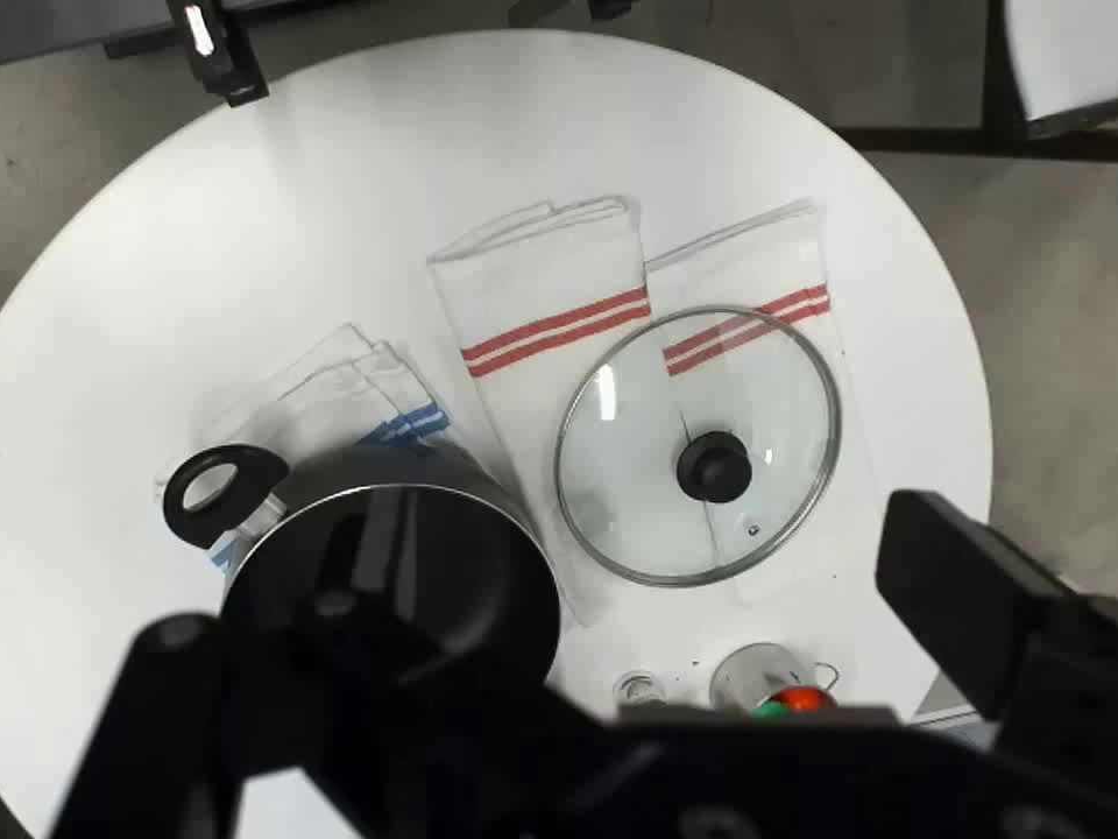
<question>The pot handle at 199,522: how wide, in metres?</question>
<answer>Approx. 0.055 metres</answer>
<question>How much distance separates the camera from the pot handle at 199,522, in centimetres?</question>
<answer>Approx. 54.9 centimetres</answer>
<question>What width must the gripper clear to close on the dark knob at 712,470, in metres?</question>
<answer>Approx. 0.057 metres</answer>
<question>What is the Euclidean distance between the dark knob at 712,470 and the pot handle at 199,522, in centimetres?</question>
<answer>Approx. 38.5 centimetres</answer>
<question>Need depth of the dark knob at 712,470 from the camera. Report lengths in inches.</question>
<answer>Approx. 26.6 inches</answer>
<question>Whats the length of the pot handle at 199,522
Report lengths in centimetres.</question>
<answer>Approx. 7.7 centimetres</answer>
